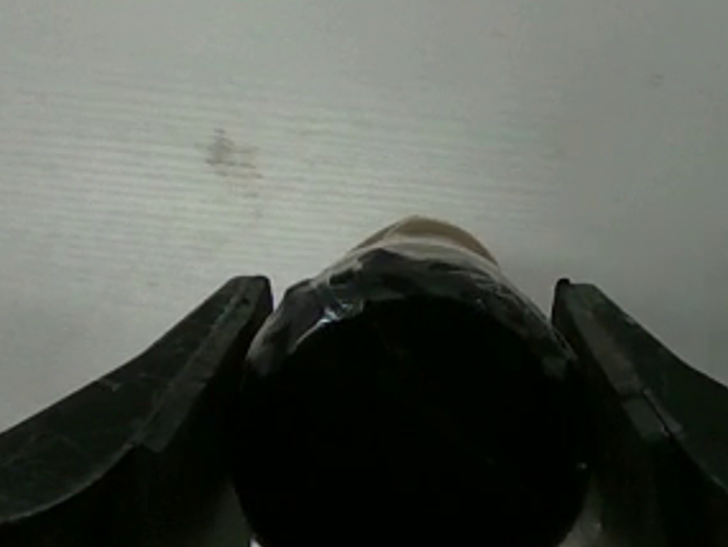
Of the spot at pixel (650,440) and the spot at pixel (220,121), the one nearer the lens is the spot at pixel (650,440).
The camera sees the spot at pixel (162,277) at a depth of 0.327 m.
In this image, the depth of the spot at pixel (72,474) is roughly 0.081 m.
Of the two, the spot at pixel (698,11) and the spot at pixel (417,300), the farther is the spot at pixel (698,11).
